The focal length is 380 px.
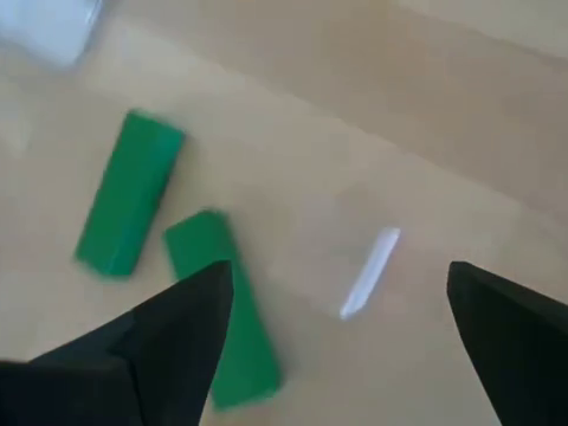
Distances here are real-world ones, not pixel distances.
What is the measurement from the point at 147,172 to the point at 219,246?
1.91 inches

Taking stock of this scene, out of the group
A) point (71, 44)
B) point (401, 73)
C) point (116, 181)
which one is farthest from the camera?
point (71, 44)

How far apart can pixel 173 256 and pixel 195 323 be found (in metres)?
0.08

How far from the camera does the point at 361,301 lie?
13.7 cm

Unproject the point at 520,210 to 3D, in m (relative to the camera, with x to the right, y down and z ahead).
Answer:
(0.077, -0.001, 0.119)

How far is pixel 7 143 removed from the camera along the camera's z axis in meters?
0.23

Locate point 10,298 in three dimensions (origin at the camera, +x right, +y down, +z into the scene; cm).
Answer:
(-14.8, 4.6, 21.6)

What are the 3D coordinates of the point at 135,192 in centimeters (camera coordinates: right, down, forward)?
(-6.3, -0.9, 16.8)

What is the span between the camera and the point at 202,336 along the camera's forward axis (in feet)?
0.27

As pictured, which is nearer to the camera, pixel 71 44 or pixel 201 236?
pixel 201 236

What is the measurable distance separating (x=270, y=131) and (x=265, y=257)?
0.05 m

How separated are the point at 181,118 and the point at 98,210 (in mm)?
55

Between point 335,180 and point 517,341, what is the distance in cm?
8.6

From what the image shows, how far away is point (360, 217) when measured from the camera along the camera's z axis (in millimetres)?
140

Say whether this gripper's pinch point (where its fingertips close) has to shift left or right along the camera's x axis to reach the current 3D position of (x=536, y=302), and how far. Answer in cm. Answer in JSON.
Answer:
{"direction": "right", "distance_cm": 3.1}

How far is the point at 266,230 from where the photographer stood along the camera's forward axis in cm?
15.5

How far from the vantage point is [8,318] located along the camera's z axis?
21.5cm

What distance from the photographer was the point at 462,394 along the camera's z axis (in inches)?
4.71

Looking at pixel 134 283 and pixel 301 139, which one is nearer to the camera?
pixel 301 139

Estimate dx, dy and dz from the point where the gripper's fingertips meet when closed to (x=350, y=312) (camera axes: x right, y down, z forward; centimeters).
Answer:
(0.6, 1.9, 2.9)

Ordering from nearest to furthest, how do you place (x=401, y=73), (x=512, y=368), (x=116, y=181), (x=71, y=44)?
(x=512, y=368) < (x=401, y=73) < (x=116, y=181) < (x=71, y=44)

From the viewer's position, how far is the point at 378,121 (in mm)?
141

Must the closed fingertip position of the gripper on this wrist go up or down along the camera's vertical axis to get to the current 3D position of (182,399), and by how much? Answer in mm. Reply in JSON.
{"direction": "down", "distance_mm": 18}

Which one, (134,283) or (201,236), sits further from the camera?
(134,283)

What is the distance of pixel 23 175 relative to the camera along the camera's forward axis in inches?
8.75

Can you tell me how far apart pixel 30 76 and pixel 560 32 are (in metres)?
0.26

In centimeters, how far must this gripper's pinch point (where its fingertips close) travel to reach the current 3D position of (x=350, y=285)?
3.2
